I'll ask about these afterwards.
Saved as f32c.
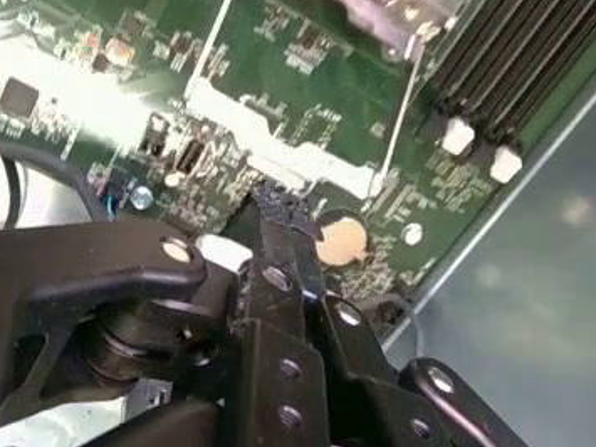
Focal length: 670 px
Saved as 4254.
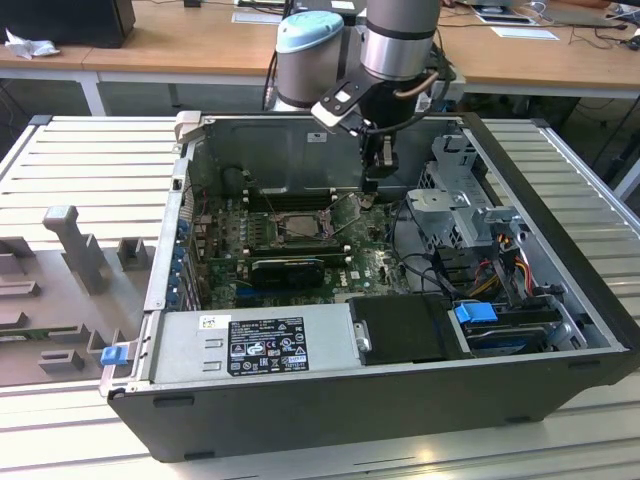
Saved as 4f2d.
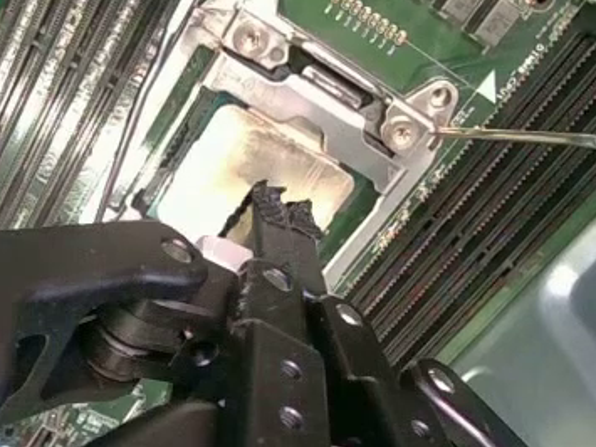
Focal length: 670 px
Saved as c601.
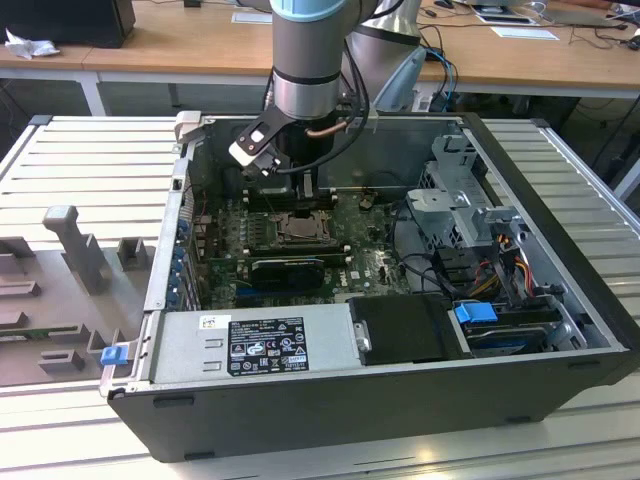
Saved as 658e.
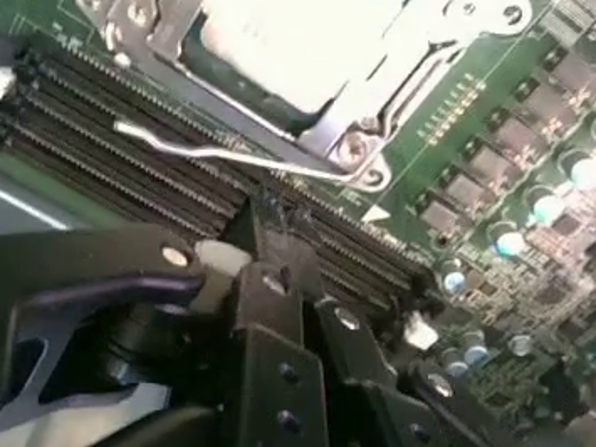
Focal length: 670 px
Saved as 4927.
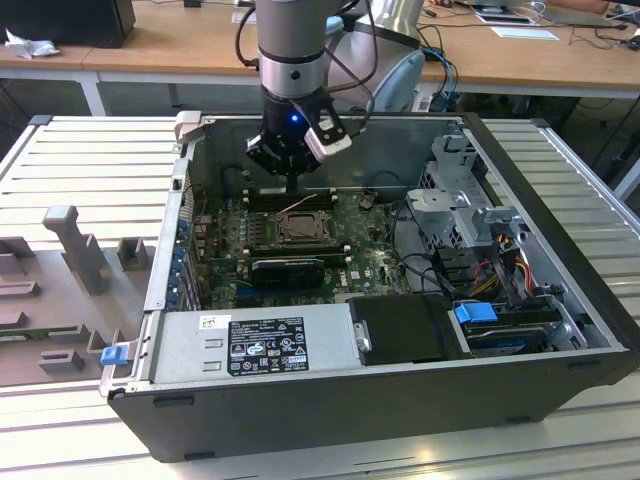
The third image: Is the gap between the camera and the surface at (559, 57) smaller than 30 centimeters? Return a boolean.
True
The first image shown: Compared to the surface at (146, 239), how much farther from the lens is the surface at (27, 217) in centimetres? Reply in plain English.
Roughly 13.6 centimeters farther from the camera.
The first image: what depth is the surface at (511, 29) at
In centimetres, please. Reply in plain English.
I'd say 22.2 centimeters.
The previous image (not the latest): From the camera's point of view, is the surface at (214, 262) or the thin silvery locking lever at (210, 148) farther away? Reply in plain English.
That would be the thin silvery locking lever at (210, 148).
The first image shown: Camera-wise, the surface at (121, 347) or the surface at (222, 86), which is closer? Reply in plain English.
The surface at (121, 347) is nearer.
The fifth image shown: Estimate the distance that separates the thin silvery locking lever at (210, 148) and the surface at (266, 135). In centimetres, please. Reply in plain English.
My estimate is 1.7 centimeters.
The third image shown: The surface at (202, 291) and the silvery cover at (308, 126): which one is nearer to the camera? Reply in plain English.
The closer one is the surface at (202, 291).
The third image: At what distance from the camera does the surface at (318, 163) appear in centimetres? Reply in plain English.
About 17.8 centimeters.
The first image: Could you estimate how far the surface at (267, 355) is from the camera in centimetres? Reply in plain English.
The surface at (267, 355) sits about 9.3 centimeters away.
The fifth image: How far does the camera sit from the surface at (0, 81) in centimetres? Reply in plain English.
16.9 centimeters, roughly.
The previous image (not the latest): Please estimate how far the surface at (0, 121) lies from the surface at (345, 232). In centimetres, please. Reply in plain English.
Just about 10.6 centimeters.
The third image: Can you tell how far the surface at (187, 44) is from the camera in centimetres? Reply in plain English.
16.6 centimeters.
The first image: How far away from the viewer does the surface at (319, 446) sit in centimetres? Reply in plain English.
Around 8.0 centimeters.
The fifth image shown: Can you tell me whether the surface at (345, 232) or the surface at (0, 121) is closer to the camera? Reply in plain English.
It's the surface at (0, 121).
